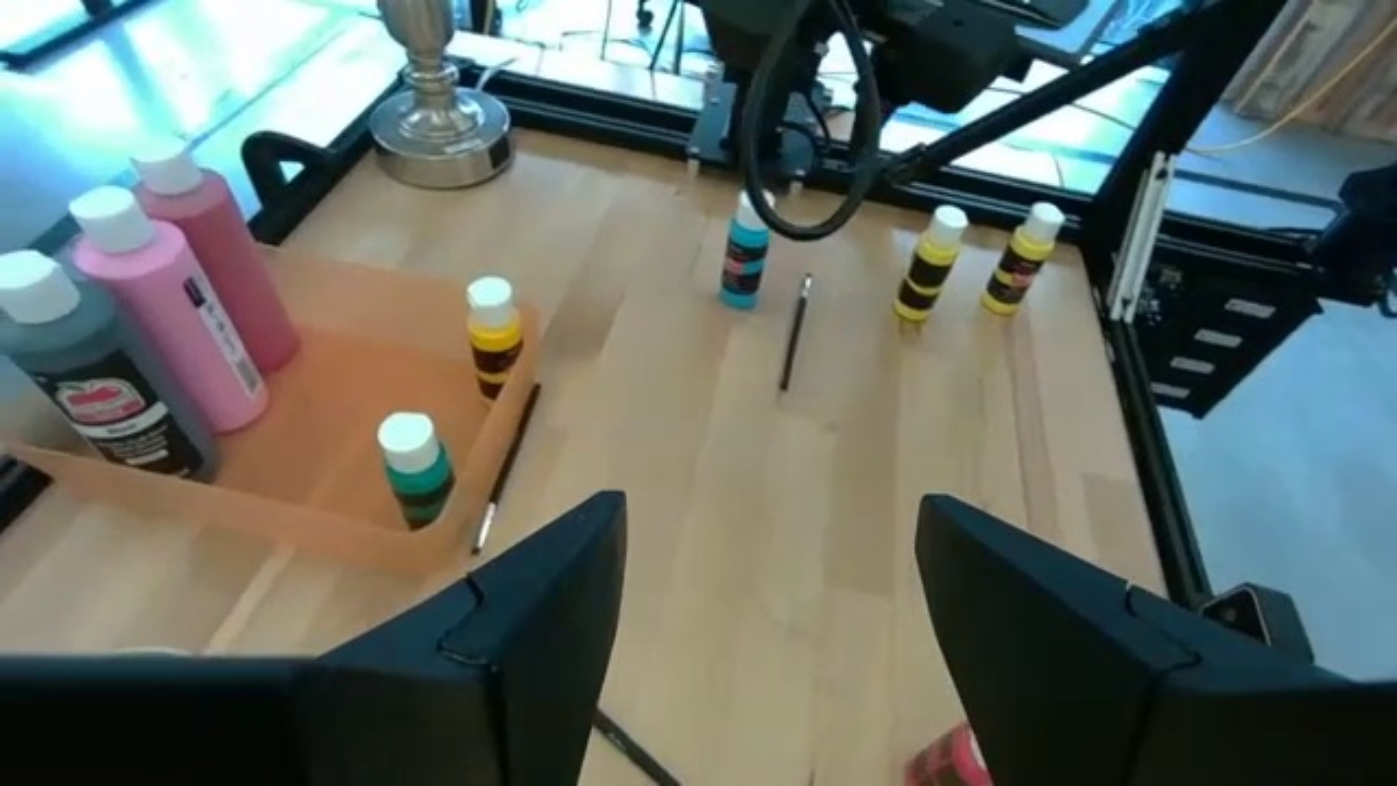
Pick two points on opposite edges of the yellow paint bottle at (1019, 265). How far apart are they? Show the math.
Actual size ≈ 10.0 cm
Edge pixels: (995, 310), (1053, 205)
Size in the image = √((1053 − 995)² + (310 − 205)²) = 120 px
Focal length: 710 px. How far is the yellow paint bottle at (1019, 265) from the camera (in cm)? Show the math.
Depth = focal length × actual size / size in the image = 710 × 10.0 / 120 = 59.2 cm
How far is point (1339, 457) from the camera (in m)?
1.759
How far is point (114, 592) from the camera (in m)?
0.391
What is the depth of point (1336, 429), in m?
1.823
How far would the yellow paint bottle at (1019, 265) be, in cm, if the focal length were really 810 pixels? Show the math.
Depth = focal length × actual size / size in the image = 810 × 10.0 / 120 = 67.5 cm
